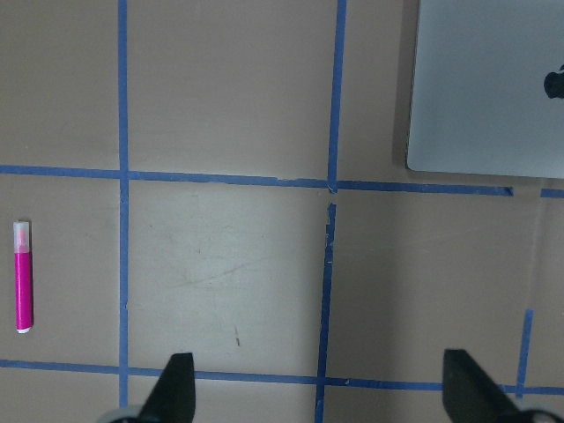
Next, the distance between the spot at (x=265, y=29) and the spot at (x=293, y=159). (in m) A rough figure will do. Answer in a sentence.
The segment joining the spot at (x=265, y=29) and the spot at (x=293, y=159) has a length of 0.14 m.
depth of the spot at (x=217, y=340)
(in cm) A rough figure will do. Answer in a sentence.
From the viewpoint of this photo, the spot at (x=217, y=340) is 49 cm away.
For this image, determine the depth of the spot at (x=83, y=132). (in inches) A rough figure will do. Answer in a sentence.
The distance between the lens and the spot at (x=83, y=132) is 18 in.
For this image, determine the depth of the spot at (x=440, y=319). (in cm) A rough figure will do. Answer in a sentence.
The z-distance from the camera to the spot at (x=440, y=319) is 49 cm.
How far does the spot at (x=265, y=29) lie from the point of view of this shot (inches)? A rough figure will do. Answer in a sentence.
From the viewpoint of this photo, the spot at (x=265, y=29) is 18 in away.
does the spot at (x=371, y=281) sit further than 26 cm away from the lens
Yep
